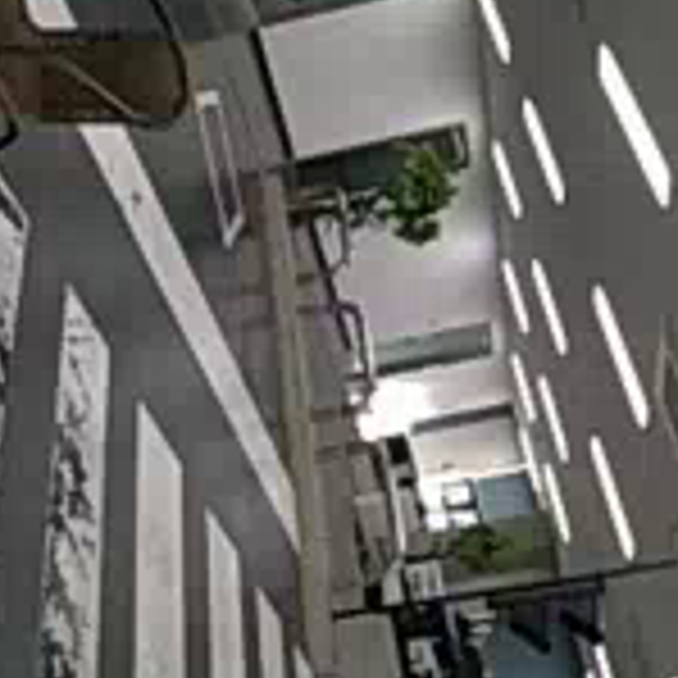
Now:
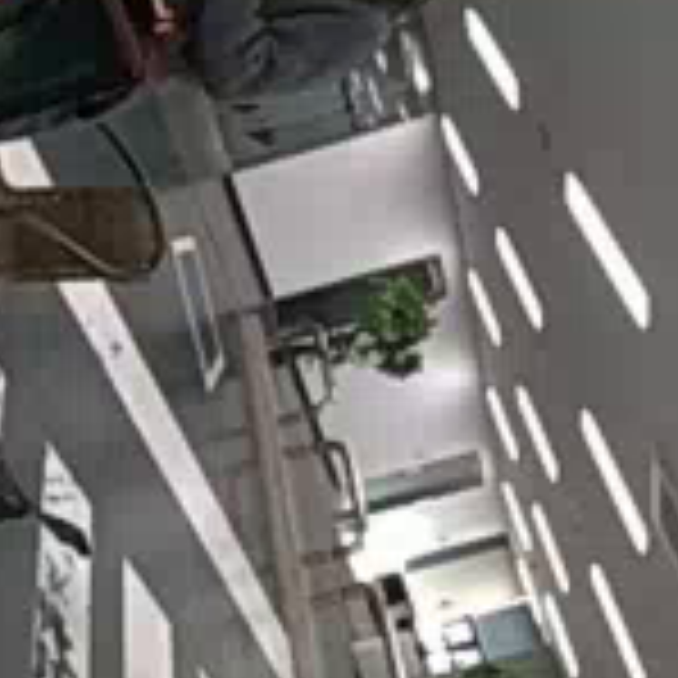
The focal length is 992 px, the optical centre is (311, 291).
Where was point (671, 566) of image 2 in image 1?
[668, 441]
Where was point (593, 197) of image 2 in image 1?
[625, 72]
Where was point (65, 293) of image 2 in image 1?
[88, 138]
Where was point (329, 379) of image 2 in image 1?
[347, 242]
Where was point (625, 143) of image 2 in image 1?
[663, 16]
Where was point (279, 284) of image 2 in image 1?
[301, 145]
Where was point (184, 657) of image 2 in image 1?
[193, 497]
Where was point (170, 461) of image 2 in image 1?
[186, 313]
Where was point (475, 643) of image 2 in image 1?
[473, 505]
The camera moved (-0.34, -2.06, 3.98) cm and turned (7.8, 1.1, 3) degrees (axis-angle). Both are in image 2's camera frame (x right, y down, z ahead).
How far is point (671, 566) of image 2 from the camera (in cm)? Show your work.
Match in image 1: (668, 441)
Lens distortion: small
With the camera's turn undone = (668, 441) rotated by (-7.8, -1.1, -3) degrees = (668, 562)
Parallax in y = 562 - 566 = -4 px, too small to triangulate
Estimated depth ≈ 657.0 cm
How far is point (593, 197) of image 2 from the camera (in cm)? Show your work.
Match in image 1: (625, 72)
Lens distortion: small
With the camera's turn undone = (625, 72) rotated by (-7.8, -1.1, -3) degrees = (590, 196)
Parallax in x = 590 - 593 = -3 px, too small to triangulate
Estimated depth ≈ 618.1 cm
